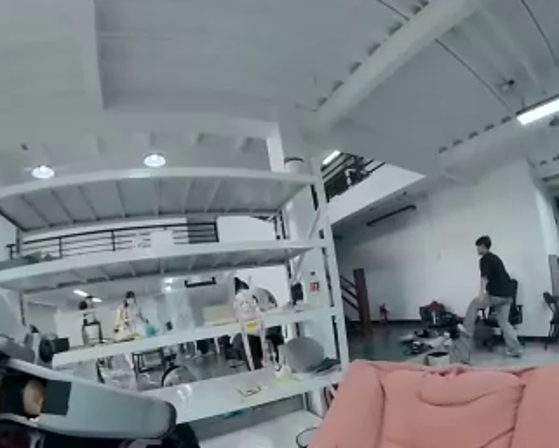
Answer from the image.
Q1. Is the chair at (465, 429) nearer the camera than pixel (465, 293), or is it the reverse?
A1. the chair at (465, 429)

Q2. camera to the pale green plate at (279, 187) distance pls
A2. This photo doesn't show any pale green plate.

